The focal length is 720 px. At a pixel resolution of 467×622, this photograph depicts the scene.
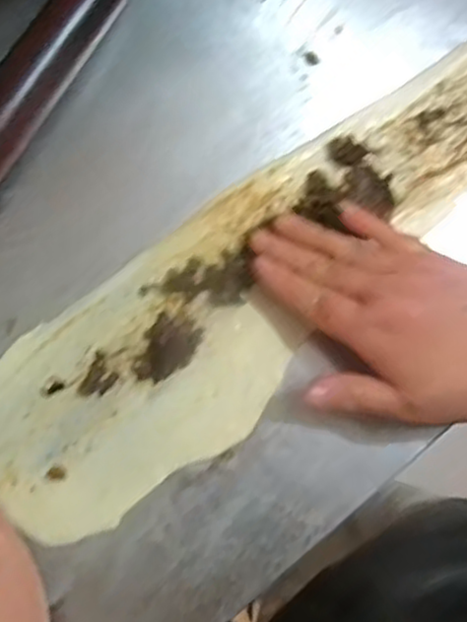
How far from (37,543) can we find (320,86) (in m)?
0.326

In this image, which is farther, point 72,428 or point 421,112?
point 421,112

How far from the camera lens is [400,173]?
0.452m

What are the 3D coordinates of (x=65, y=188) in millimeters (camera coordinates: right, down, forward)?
(-106, -77, 442)

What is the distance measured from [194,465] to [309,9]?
304mm

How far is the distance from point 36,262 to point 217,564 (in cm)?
20.5

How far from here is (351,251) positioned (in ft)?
1.331

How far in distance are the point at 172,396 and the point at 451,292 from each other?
0.543 ft

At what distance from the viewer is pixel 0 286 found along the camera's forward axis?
0.432 meters

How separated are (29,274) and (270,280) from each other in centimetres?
14.7

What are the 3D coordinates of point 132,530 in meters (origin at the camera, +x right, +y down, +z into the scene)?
(-0.058, 0.123, 0.413)

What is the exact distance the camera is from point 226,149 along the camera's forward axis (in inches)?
17.98

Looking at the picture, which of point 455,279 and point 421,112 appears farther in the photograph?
point 421,112

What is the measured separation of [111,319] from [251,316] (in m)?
0.084

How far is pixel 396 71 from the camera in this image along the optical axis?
467mm

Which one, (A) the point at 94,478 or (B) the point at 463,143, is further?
(B) the point at 463,143

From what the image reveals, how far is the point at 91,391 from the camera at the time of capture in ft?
1.385

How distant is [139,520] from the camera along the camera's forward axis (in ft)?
1.357

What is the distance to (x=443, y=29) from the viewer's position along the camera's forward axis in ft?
1.561

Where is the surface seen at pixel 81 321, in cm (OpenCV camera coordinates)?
(-9.2, 0.6, 42.9)

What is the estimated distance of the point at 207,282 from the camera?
434 millimetres
